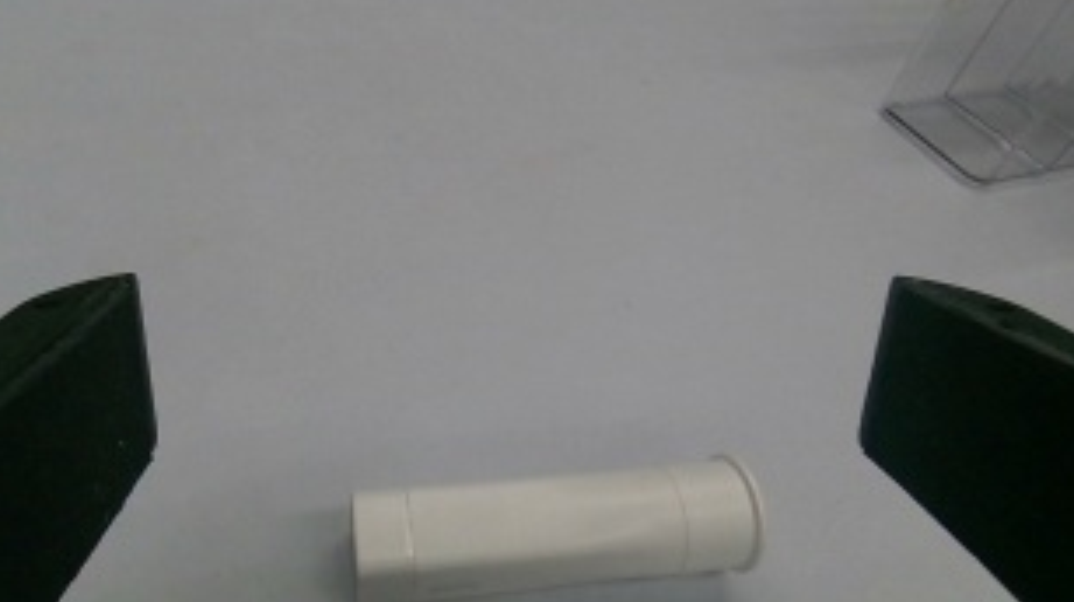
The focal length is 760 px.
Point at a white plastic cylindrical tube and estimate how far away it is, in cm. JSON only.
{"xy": [467, 540], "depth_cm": 15.7}
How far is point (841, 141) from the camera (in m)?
0.325
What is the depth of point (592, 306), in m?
0.239
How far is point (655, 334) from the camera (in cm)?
23.4
